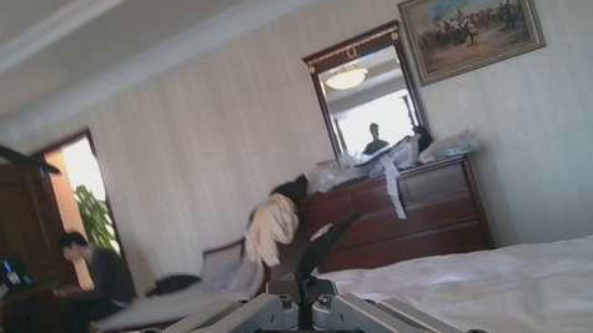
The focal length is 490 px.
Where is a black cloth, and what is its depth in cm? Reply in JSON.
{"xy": [112, 283], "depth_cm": 401.4}
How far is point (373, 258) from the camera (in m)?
3.244
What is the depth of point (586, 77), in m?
3.057
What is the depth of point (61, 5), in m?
3.421
